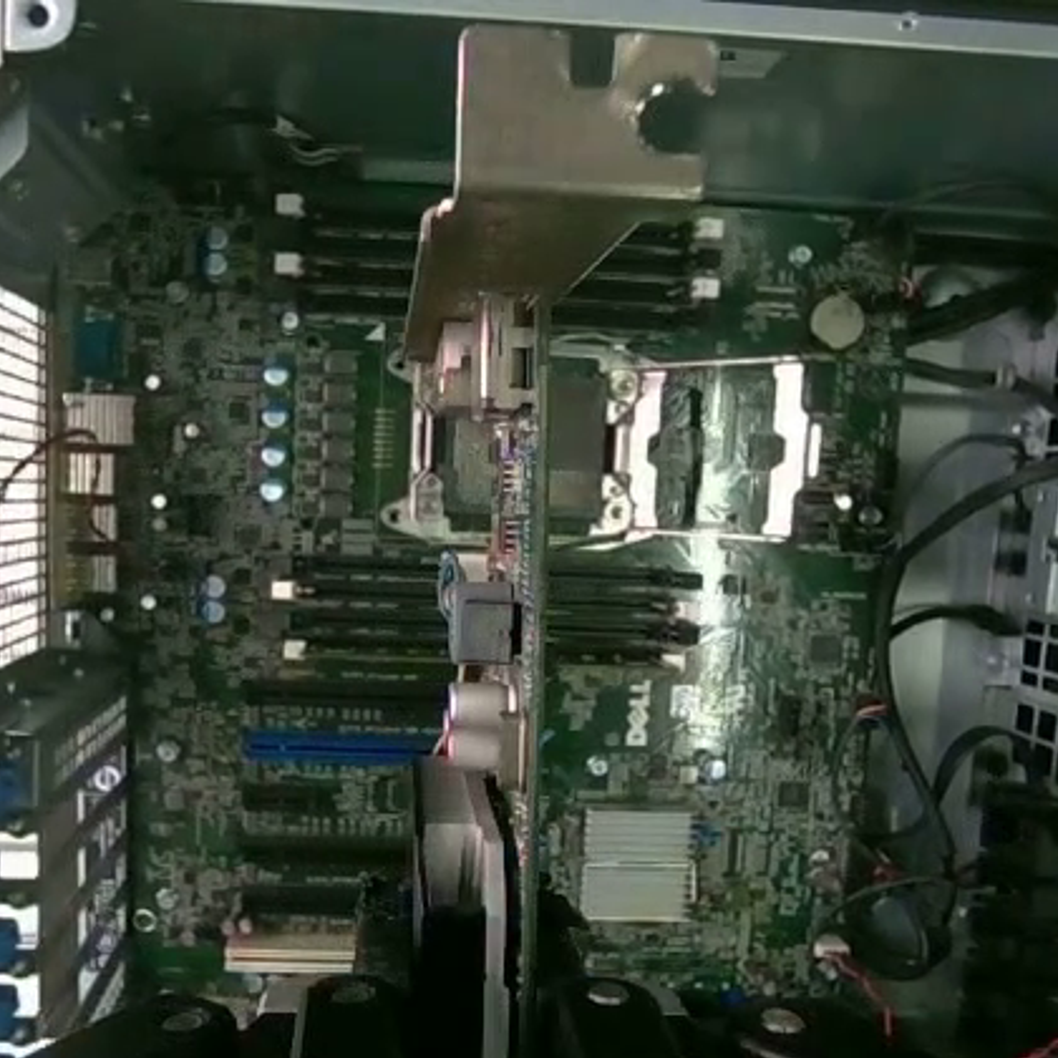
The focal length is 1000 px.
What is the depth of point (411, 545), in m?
0.37
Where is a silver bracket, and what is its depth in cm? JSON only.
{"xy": [560, 175], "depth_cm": 9.5}
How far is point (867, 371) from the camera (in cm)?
36.9
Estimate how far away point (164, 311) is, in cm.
35.9
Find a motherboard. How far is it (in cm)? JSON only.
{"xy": [303, 510], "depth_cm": 36.8}
